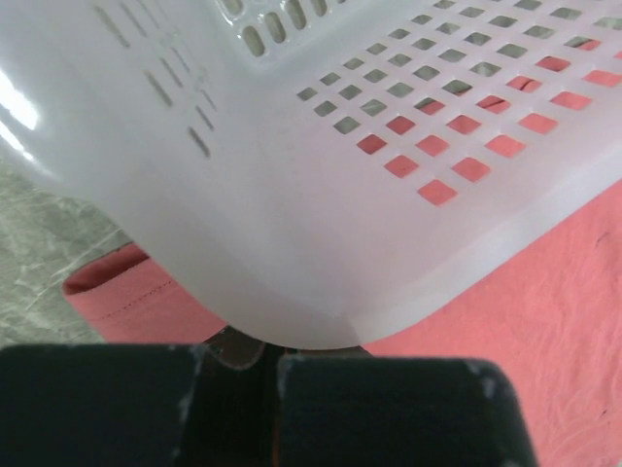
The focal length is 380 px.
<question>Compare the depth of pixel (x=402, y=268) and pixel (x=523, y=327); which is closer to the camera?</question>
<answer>pixel (x=402, y=268)</answer>
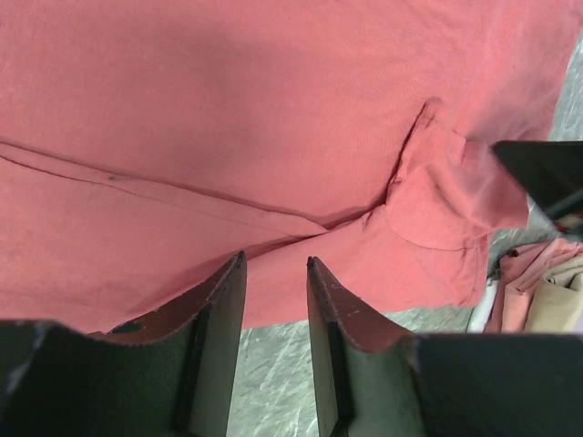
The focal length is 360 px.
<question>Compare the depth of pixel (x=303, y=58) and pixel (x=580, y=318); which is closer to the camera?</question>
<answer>pixel (x=303, y=58)</answer>
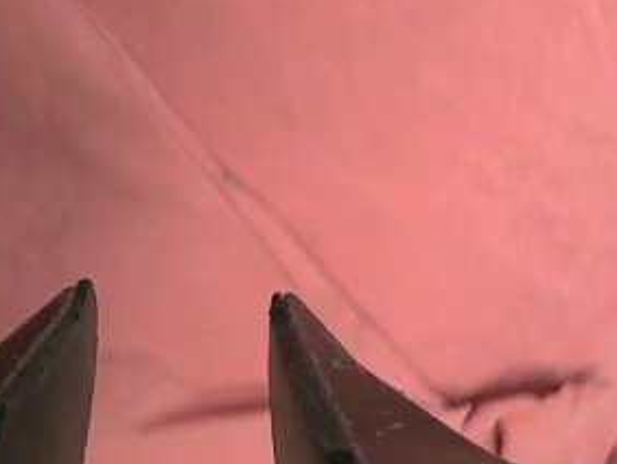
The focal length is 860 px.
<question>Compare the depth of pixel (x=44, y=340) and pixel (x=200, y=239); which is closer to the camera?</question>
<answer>pixel (x=44, y=340)</answer>
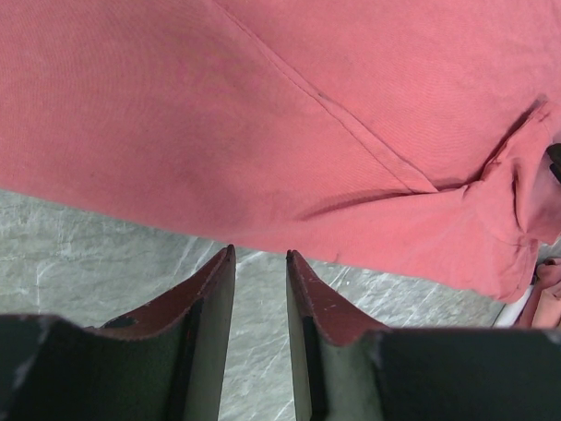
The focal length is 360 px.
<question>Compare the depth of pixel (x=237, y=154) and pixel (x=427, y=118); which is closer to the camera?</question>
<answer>pixel (x=237, y=154)</answer>
